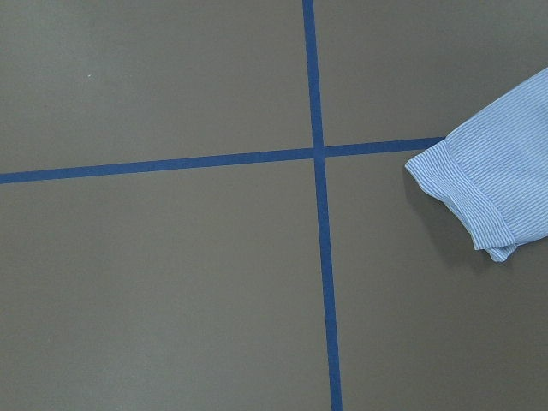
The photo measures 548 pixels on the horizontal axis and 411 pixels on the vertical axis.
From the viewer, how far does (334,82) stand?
36.6cm

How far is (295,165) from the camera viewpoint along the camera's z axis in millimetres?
368

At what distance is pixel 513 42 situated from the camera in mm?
351

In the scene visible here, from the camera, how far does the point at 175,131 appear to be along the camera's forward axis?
14.94 inches

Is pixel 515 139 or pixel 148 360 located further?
pixel 148 360

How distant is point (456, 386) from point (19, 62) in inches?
20.36

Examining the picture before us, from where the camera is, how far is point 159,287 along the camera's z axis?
0.38 m

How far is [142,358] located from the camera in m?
0.38

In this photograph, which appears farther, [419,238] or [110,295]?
[110,295]

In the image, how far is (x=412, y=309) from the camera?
1.169 ft

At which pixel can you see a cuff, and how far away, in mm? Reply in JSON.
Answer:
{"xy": [479, 201], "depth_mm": 336}

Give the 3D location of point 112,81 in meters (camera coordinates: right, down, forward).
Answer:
(-0.157, -0.122, 0.386)

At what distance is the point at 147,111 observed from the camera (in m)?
0.38

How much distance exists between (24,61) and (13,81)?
0.077 feet

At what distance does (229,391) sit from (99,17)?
1.247ft

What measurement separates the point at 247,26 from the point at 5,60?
24.6 cm

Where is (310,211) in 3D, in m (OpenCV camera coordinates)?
(0.033, 0.004, 0.366)
